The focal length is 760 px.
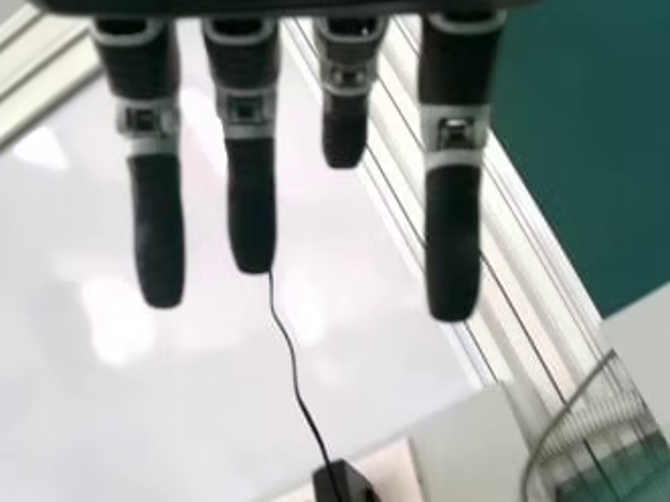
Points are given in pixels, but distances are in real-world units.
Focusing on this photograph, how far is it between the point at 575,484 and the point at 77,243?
1.698 ft

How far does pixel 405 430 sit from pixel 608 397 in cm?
16.3

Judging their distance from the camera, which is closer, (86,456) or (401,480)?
(401,480)

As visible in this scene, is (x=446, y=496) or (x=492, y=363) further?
(x=492, y=363)

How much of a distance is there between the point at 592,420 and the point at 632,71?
0.28m

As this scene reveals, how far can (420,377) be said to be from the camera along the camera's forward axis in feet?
2.08

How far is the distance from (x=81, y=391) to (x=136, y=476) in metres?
0.10

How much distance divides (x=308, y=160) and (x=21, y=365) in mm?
374

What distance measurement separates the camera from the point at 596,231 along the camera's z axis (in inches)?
23.60

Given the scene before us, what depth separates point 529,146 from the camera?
62.1 cm

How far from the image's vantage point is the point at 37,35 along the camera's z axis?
30.40 inches

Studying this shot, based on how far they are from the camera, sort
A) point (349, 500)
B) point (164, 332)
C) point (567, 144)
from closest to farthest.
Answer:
point (349, 500)
point (567, 144)
point (164, 332)

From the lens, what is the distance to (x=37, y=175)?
0.77m

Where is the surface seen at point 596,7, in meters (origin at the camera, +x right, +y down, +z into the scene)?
(0.221, -0.202, 0.600)

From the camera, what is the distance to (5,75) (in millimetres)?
782

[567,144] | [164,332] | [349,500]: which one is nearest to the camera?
[349,500]

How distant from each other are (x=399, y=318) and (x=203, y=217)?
8.26 inches

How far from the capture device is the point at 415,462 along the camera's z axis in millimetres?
578

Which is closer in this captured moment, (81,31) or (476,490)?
(476,490)

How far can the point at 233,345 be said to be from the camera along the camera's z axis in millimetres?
684

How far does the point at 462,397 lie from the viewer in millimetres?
620

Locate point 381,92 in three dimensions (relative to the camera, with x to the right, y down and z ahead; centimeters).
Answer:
(4.2, -14.0, 66.3)

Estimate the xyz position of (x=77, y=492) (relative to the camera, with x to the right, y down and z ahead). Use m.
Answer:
(-0.256, 0.247, 0.721)
